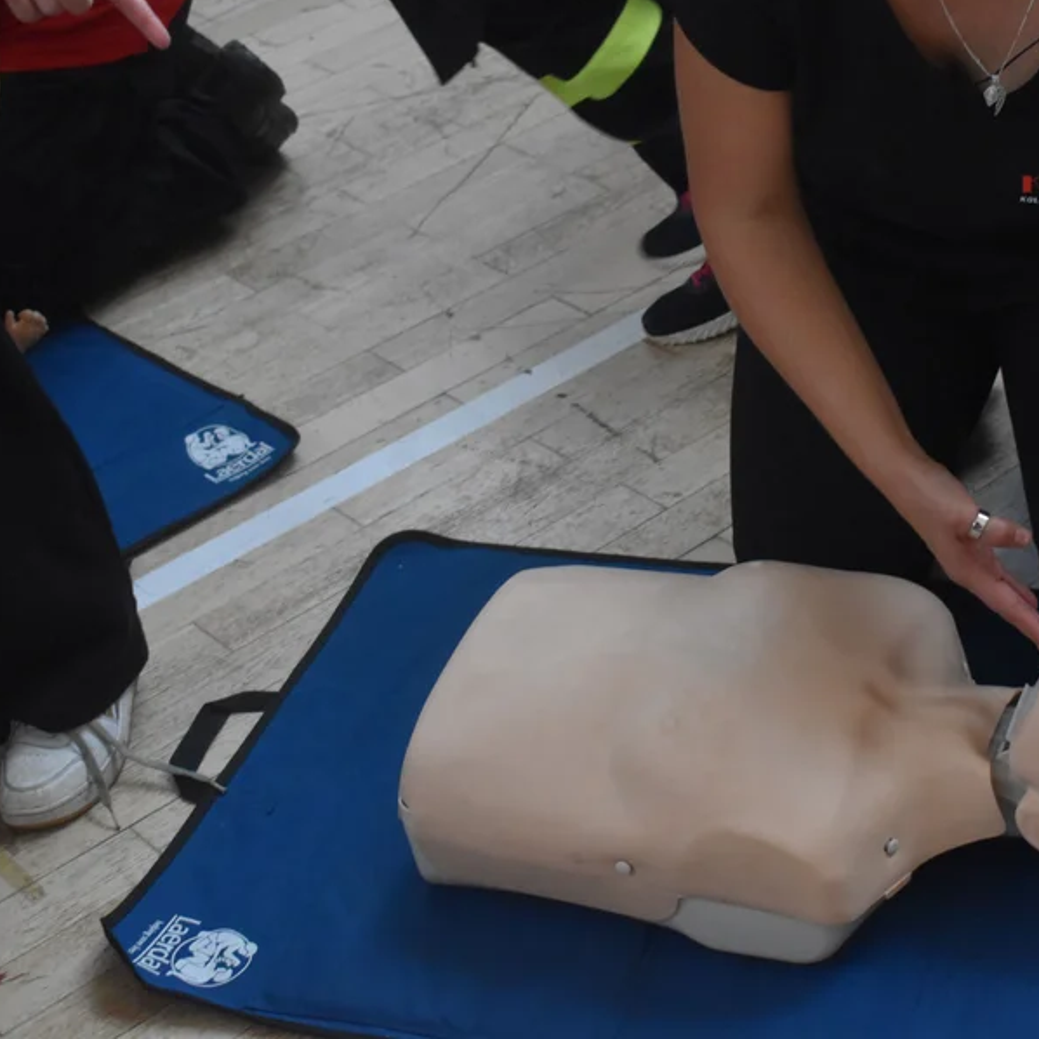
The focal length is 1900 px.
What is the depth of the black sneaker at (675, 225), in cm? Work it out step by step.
Edge pixels: (690, 200), (641, 254)
Physical size across the line of sight ~ 9.3 cm
Apparent size = sqrt((690 - 641)**2 + (254 - 200)**2) = 73 px
Depth = focal length * physical size / apparent size = 1900 * 9.3 / 73 = 242.1 cm
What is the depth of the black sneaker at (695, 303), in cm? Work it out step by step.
Edge pixels: (644, 334), (723, 294)
Physical size across the line of sight ~ 10.5 cm
Apparent size = sqrt((723 - 644)**2 + (334 - 294)**2) = 89 px
Depth = focal length * physical size / apparent size = 1900 * 10.5 / 89 = 224.2 cm
